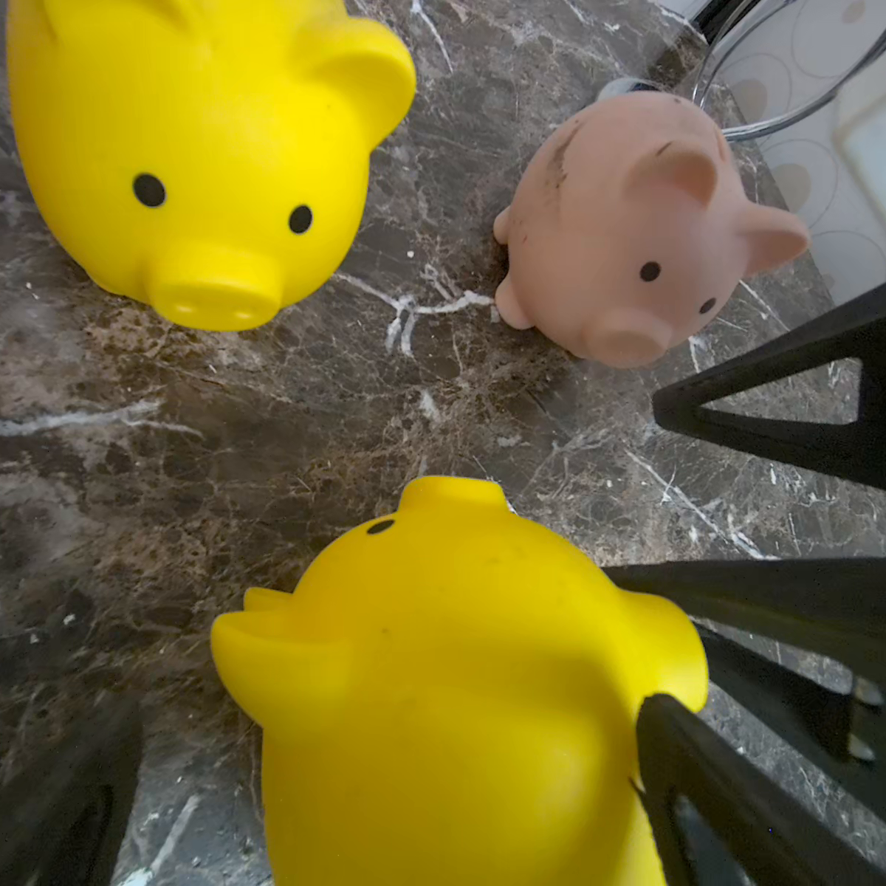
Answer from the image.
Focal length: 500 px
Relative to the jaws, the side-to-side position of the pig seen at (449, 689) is one centimetre right.
